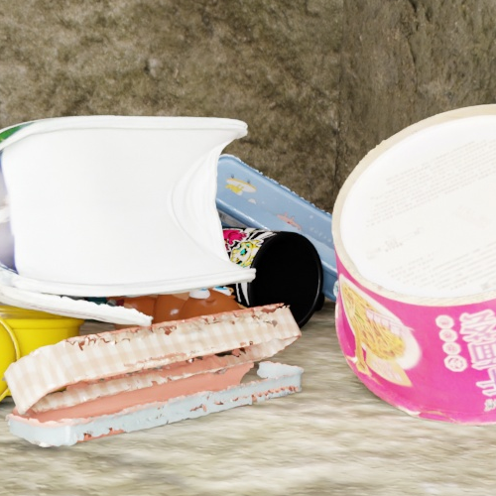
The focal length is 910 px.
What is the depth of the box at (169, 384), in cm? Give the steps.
Opposite edges: (12, 397), (301, 333)
Real size ≈ 14.9 cm
Apparent size = √((301 - 12)² + (397 - 333)²) = 296 px
Distance from the camera = focal length × real size / apparent size = 910 × 14.9 / 296 = 45.8 cm
